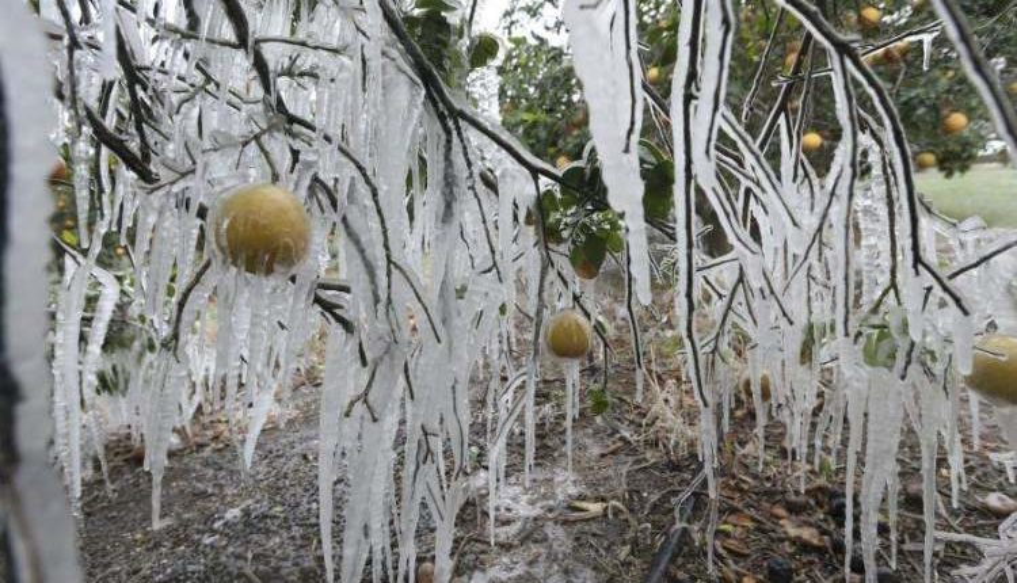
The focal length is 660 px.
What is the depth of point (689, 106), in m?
0.402
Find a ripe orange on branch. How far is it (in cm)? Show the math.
Location: (262, 229)
Opposite edges: (214, 216), (309, 242)
Size in the image = √((309 − 214)² + (242 − 216)²) = 98 px
Actual size ≈ 7.9 cm
Distance = focal length × actual size ÷ size in the image = 660 × 7.9 ÷ 98 = 53.2 cm
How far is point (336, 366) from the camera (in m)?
0.668
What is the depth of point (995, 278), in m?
0.659
